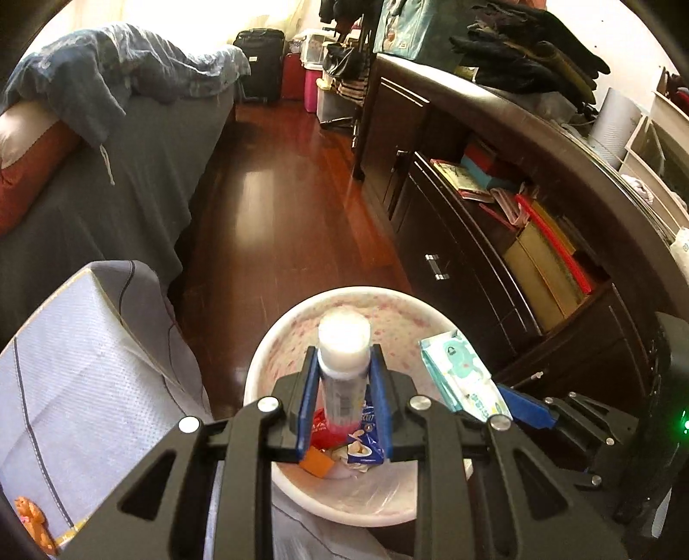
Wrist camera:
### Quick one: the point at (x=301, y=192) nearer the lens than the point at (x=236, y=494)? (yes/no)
no

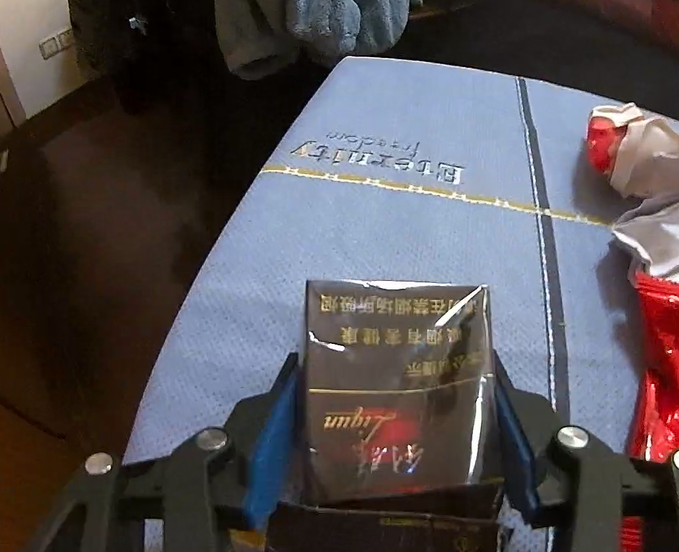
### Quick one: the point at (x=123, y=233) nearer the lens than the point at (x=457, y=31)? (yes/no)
no

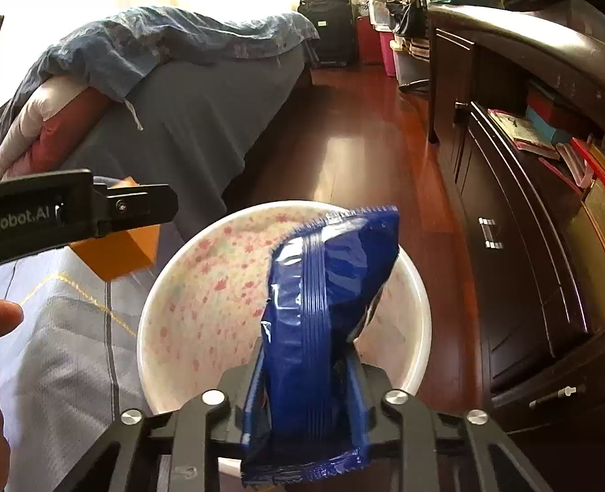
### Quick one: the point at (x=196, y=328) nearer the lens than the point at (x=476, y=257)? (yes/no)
yes

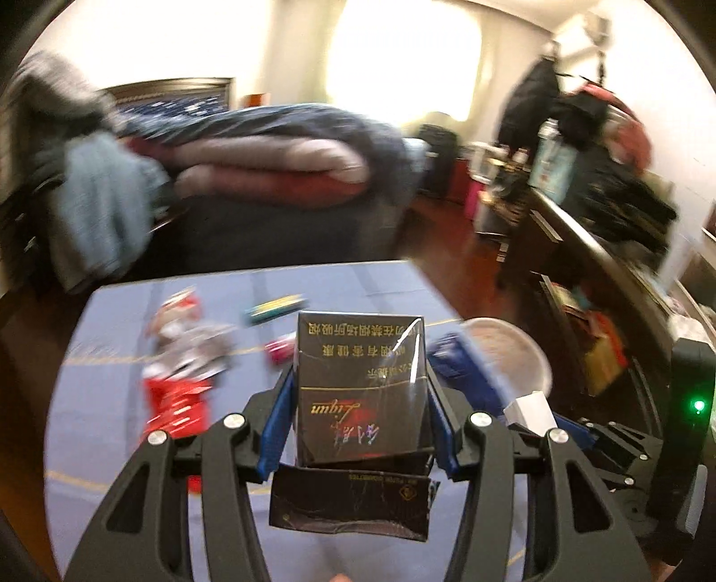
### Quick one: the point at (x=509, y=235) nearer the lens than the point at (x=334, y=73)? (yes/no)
yes

